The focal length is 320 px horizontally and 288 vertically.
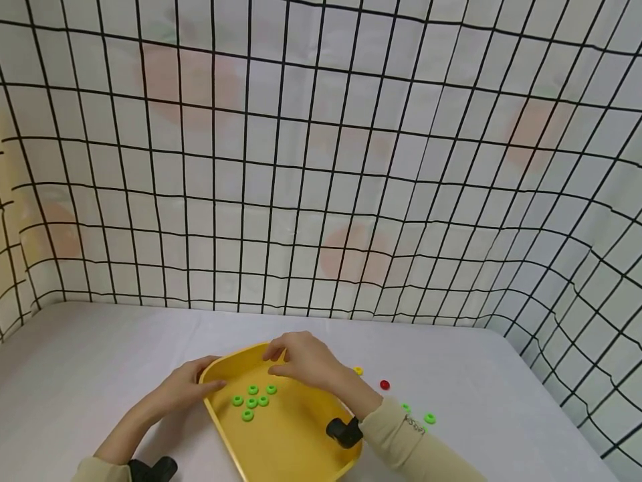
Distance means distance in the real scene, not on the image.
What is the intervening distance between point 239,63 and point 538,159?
1.806ft

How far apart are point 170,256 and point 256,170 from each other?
0.857ft

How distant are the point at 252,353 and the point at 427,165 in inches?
18.62

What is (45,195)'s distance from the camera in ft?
1.858

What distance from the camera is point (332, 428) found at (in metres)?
0.414

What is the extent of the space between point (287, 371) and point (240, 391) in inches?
5.49

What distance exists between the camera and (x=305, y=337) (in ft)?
1.515

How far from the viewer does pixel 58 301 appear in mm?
655

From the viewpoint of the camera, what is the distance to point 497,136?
567mm

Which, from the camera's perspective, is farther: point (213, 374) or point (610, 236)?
point (610, 236)

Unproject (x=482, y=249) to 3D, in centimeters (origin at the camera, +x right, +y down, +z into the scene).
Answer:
(33.3, 2.0, 67.2)

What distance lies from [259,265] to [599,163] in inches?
26.62

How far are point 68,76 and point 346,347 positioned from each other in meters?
0.699

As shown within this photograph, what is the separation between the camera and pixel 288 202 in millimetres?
598

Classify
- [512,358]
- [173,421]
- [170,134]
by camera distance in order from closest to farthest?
[173,421]
[170,134]
[512,358]

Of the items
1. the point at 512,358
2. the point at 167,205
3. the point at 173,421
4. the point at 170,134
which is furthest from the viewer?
the point at 512,358

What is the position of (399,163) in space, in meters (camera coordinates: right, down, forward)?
(0.139, -0.152, 0.575)

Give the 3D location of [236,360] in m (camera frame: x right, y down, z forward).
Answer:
(-0.140, 0.219, 0.530)

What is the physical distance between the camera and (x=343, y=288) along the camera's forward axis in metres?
0.699

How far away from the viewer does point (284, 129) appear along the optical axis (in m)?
0.536

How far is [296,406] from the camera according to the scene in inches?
20.27

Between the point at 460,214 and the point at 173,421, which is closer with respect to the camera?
the point at 173,421

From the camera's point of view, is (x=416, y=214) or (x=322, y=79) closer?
(x=322, y=79)
